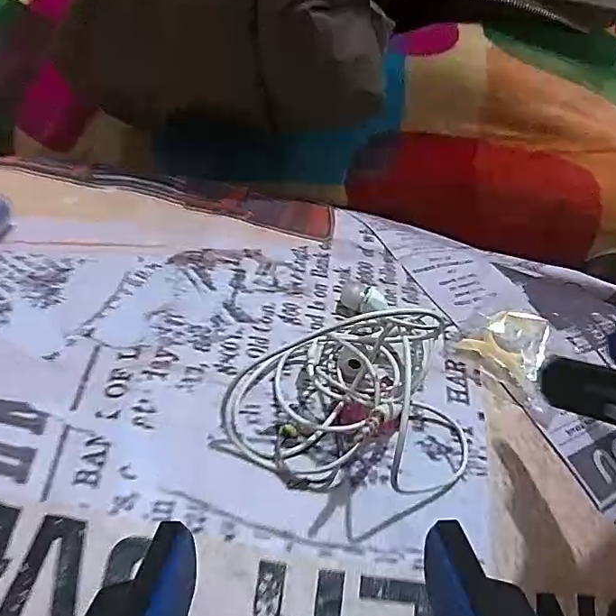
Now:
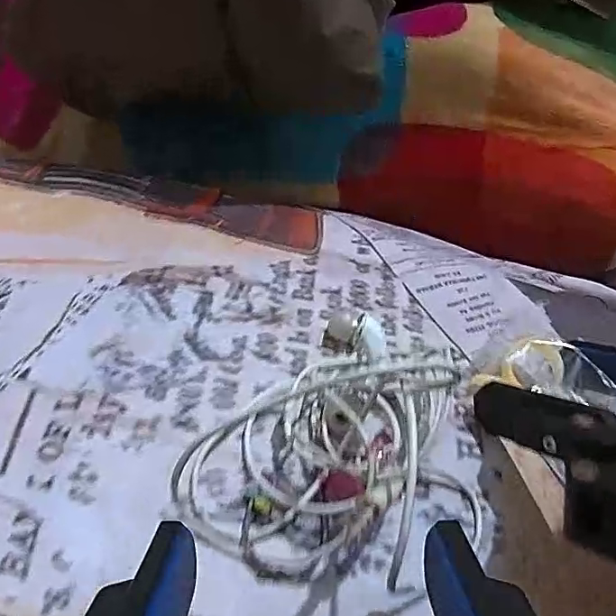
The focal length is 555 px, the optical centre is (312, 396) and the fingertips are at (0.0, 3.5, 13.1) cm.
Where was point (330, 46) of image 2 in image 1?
[340, 69]
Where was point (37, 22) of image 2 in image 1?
[84, 44]
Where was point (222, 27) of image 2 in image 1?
[253, 54]
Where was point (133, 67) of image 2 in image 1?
[174, 86]
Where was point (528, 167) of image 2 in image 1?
[517, 172]
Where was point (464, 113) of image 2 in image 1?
[457, 123]
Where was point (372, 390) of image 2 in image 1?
[377, 346]
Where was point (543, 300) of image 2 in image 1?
[523, 282]
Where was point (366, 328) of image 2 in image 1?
[372, 299]
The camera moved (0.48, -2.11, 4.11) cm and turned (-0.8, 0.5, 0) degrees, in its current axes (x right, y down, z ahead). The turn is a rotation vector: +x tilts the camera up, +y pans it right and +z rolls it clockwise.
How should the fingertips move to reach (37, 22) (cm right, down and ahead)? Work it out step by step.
In image 1: (84, 44)
Lens distortion: too large to triangulate
Depth ≈ 19.5 cm
Right of the camera ≈ -13.1 cm
Down from the camera ≈ -17.7 cm
From the fingertips = (right, down, depth) - fingertips = (-13.1, -17.7, 19.5) - (0.0, 3.5, 13.1) = (-13.1, -21.2, 6.4) cm
Between the fingers? no
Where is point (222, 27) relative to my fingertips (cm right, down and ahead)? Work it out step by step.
In image 1: (253, 54)
Lens distortion: too large to triangulate
Depth ≈ 18.1 cm
Right of the camera ≈ -3.5 cm
Down from the camera ≈ -14.5 cm
From the fingertips = (right, down, depth) - fingertips = (-3.5, -14.5, 18.1) - (0.0, 3.5, 13.1) = (-3.5, -18.0, 5.0) cm
Between the fingers? no
